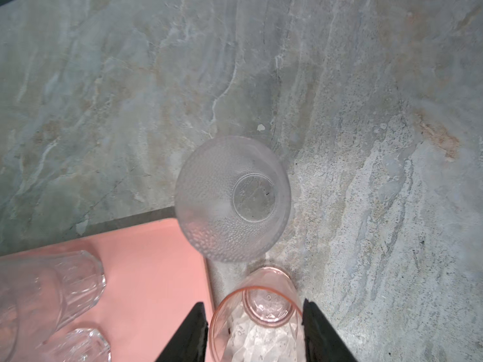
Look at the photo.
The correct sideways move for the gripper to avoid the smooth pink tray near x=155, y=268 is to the right.
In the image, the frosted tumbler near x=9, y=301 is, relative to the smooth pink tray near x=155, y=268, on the left.
